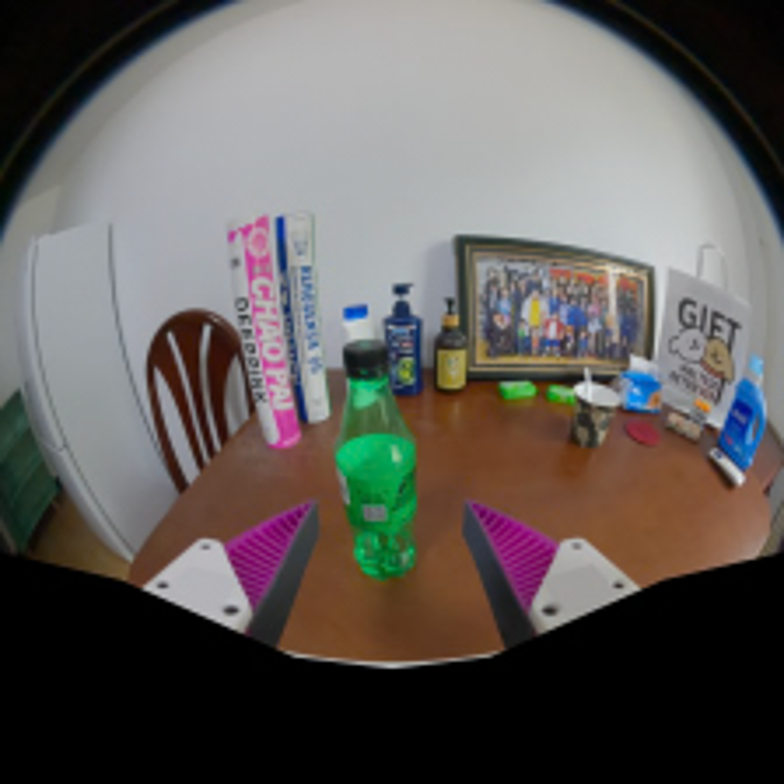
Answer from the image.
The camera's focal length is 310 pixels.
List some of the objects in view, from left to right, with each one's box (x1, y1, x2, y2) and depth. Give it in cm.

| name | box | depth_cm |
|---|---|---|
| brown wooden chair | [147, 308, 256, 490] | 71.7 |
| white and blue tube | [276, 214, 329, 424] | 44.4 |
| green plastic bottle | [336, 340, 416, 581] | 21.3 |
| white bottle blue cap | [343, 304, 368, 322] | 58.0 |
| blue pump bottle | [385, 284, 424, 396] | 61.1 |
| dark brown pump bottle | [434, 298, 469, 392] | 63.5 |
| framed group photo | [455, 234, 654, 378] | 67.8 |
| small green box | [497, 382, 536, 399] | 64.3 |
| small green box | [546, 385, 578, 406] | 61.3 |
| patterned paper cup | [570, 382, 620, 448] | 42.6 |

